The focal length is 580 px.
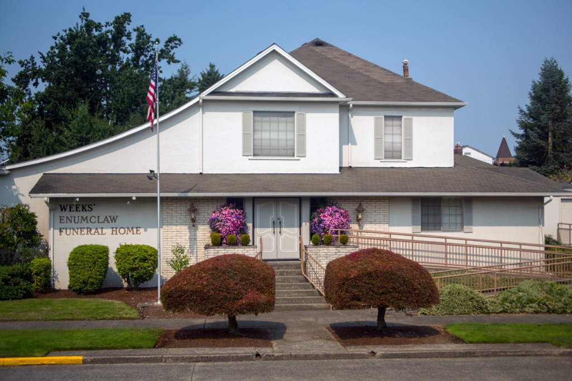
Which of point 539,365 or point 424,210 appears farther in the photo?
point 424,210

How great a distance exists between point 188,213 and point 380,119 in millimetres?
7732

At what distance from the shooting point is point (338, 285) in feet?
38.9

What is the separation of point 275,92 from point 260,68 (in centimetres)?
98

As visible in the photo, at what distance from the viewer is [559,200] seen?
24359 millimetres

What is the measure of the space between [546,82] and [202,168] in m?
32.4

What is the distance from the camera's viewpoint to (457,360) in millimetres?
10875

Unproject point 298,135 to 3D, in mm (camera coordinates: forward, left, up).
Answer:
(19828, -426, 1877)

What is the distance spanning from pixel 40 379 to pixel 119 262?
7.84 metres

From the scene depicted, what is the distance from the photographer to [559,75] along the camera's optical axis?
4228 cm

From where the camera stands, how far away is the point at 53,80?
38.4 meters

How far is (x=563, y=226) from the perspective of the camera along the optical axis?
24766 mm

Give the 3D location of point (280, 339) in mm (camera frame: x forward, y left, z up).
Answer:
(12008, 109, -3076)

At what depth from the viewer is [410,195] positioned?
62.2 feet

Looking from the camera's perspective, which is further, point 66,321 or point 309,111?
point 309,111

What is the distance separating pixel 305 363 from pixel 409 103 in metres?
12.9

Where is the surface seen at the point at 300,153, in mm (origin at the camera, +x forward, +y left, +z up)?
(19922, -486, 1276)

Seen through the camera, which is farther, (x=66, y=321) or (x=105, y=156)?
(x=105, y=156)

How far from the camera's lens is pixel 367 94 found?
21.6 metres

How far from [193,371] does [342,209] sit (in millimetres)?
10215

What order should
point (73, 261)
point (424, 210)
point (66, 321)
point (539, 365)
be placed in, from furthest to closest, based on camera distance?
point (424, 210) > point (73, 261) > point (66, 321) > point (539, 365)

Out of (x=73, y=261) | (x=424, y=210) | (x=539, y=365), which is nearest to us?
(x=539, y=365)

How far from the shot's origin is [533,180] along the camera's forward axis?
2138 cm
